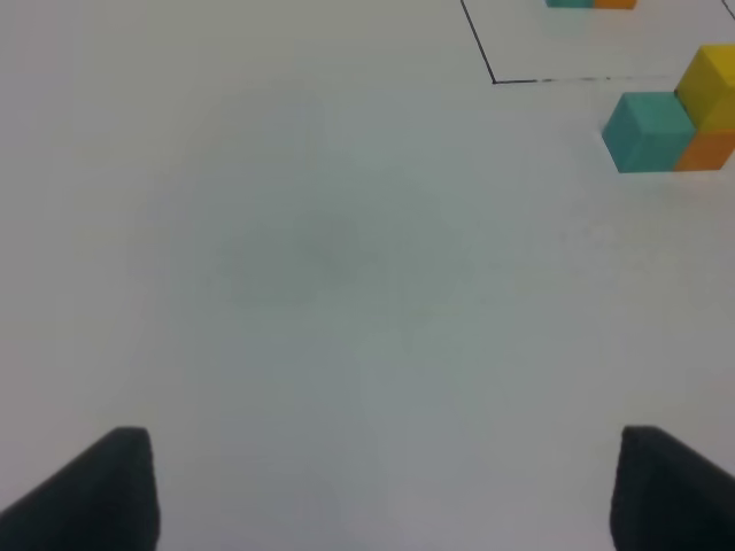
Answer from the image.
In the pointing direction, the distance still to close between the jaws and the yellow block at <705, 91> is thirty-seven centimetres.
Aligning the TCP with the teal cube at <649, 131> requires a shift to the right.
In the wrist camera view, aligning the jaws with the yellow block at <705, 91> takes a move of twenty-two centimetres right and one centimetre up.
